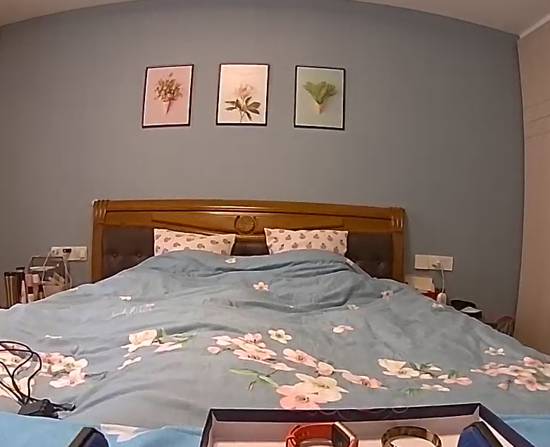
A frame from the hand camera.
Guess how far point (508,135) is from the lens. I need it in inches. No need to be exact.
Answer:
approximately 101 inches
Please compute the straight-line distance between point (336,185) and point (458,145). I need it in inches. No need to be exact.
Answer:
approximately 33 inches
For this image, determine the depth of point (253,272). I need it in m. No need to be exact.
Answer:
approximately 2.06 metres
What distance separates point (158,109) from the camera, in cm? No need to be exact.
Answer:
approximately 252 centimetres
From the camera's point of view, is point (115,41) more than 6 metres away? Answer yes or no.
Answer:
no
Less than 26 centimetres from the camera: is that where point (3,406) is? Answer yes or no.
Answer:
no
